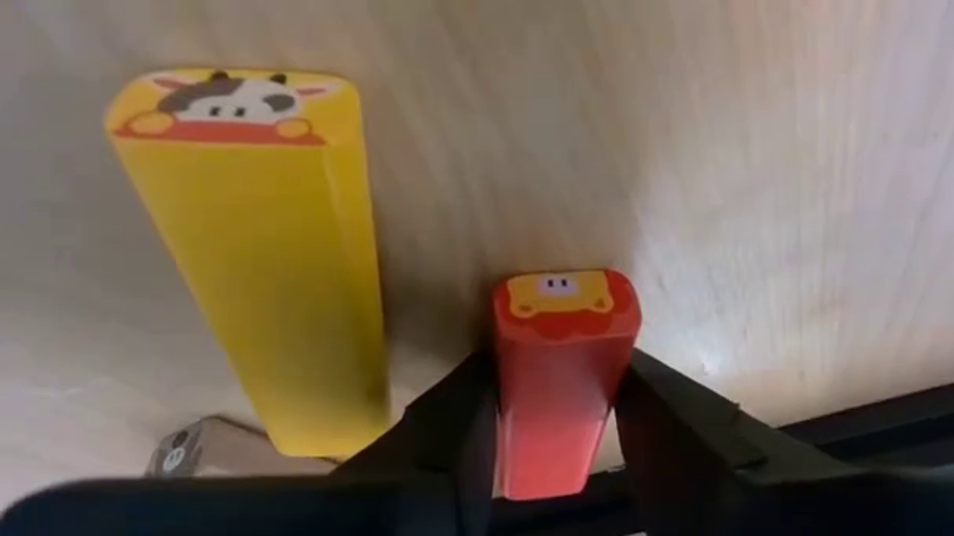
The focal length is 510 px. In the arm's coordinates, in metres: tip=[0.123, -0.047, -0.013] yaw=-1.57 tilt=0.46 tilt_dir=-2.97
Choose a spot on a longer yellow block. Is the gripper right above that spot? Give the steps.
Longer yellow block: at (267, 250)
Spot straight below the gripper: (554, 370)
Error right in the image ≈ -0.042 m
Error up in the image ≈ 0.048 m
Image right, in the arm's axes = (cos(yaw), sin(yaw)) = (cos(-1.57), sin(-1.57)) = (0.001, -1.000)
Image up, in the arm's axes = (-sin(yaw), cos(yaw)) = (1.000, 0.001)
Move = error right * image right + error up * image up = -0.042 * (0.001, -1.000) + 0.048 * (1.000, 0.001) = (0.048, 0.042) m
Goal = tip + move = (0.123, -0.047) + (0.048, 0.042) = (0.171, -0.005) m
Length of the move = sqrt(0.048^2 + 0.042^2) = 0.064 m
Lined up (within 0.02 m)? 0.064 >= 0.02, so no
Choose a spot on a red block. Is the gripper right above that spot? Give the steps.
Red block: at (558, 352)
Spot straight below the gripper: (554, 370)
Error right in the image ≈ -0.003 m
Error up in the image ≈ 0.023 m
Image right, in the arm's axes = (cos(yaw), sin(yaw)) = (cos(-1.57), sin(-1.57)) = (0.001, -1.000)
Image up, in the arm's axes = (-sin(yaw), cos(yaw)) = (1.000, 0.001)
Move = error right * image right + error up * image up = -0.003 * (0.001, -1.000) + 0.023 * (1.000, 0.001) = (0.023, 0.003) m
Goal = tip + move = (0.123, -0.047) + (0.023, 0.003) = (0.146, -0.044) m
Length of the move = sqrt(0.023^2 + 0.003^2) = 0.023 m
Lined up (within 0.02 m)? 0.023 >= 0.02, so no
